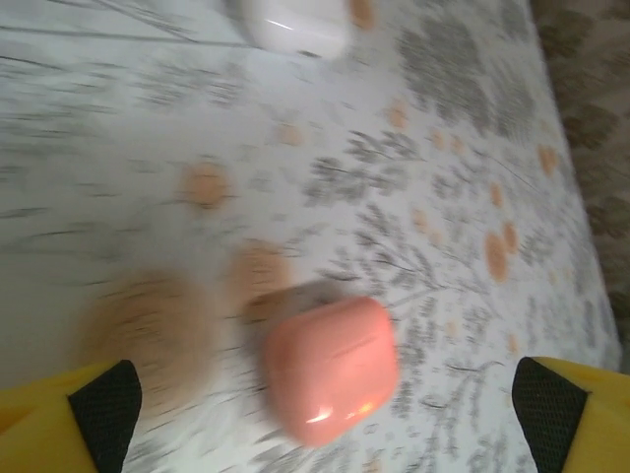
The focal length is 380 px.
Question: the depth at the spot at (440, 232)?
Answer: 9.4in

Question: Roughly how far is the spot at (92, 28) from the spot at (443, 394) in the actual scene?
Answer: 8.8in

Question: Guess how far the spot at (173, 376) is from the lens.
Answer: 4.5in

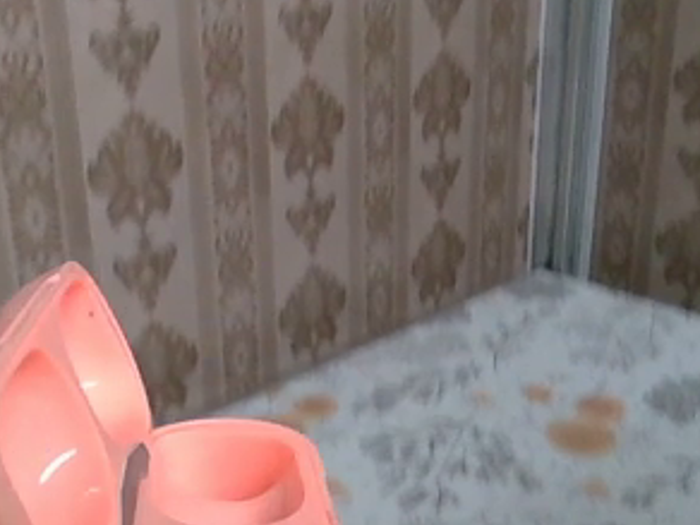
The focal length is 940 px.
Question: the depth at the spot at (391, 109)?
Answer: 27.6in

Question: Roughly how far is the spot at (190, 408) from the spot at (140, 459) in the actual scene?
Answer: 21.5in

Question: Guess how far the spot at (140, 459) is from the lens.
Answer: 3.7in

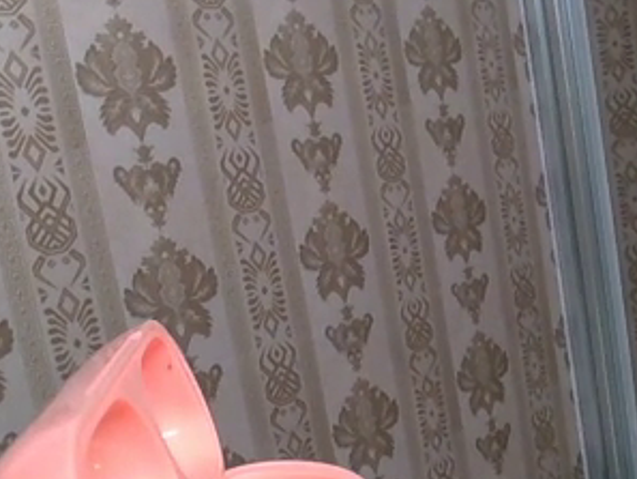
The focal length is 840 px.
Question: the depth at the spot at (119, 368)?
Answer: 3.3in

Question: Roughly how far is the spot at (580, 125) from the spot at (168, 342) in the actual scene?
Answer: 28.5in

Question: Guess how far the spot at (580, 125) is from the lens.
Answer: 30.4in

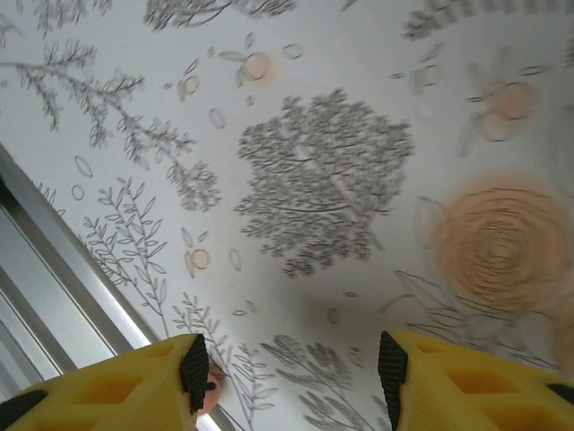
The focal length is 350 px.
Question: the depth at the spot at (149, 106)?
Answer: 5.3in

Question: Roughly how far is the spot at (188, 331) from the spot at (188, 64) in the actual scene?
Answer: 4.0in

Question: Guess how far the spot at (188, 331) is from the lens.
Answer: 5.3in

